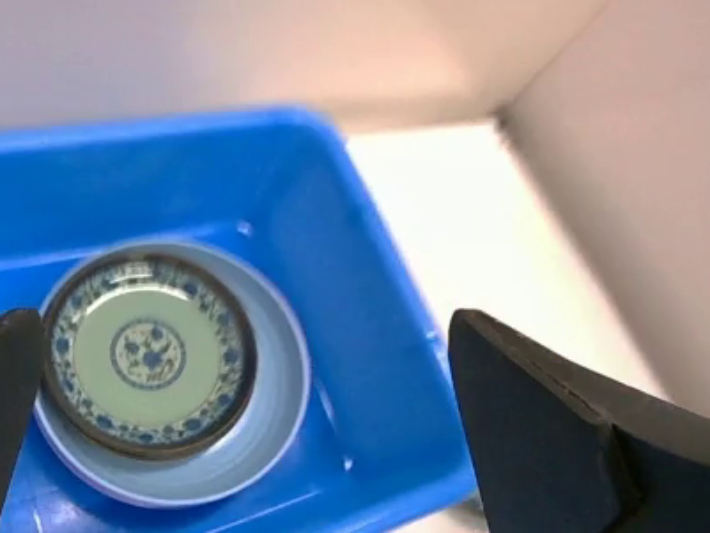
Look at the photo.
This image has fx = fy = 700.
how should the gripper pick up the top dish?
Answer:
gently pinch its rim, then lift slowly
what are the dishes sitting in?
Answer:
they're sitting in a blue plastic bin.
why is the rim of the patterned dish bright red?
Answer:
it isn't red, the edge of the patterned dish is dark brown.
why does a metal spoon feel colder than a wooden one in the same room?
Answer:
metal conducts heat away from your hand faster than wood does.
What's the depth of the spot at x=549, y=232 in this frame?
Answer:
Approximately 0.809 m.
